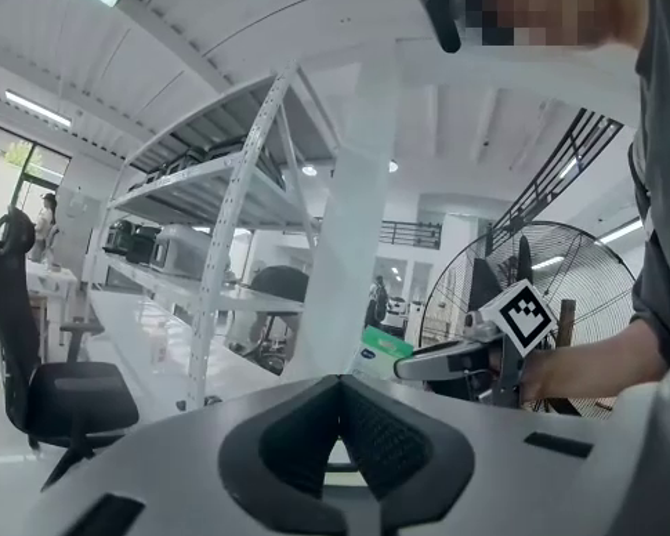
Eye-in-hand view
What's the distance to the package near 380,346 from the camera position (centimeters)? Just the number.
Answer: 24.8
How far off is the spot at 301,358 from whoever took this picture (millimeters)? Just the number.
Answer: 861
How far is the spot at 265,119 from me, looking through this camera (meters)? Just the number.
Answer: 0.550
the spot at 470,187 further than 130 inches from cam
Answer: Yes
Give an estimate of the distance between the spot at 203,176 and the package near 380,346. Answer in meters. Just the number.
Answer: 0.746
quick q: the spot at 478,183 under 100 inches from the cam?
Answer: No
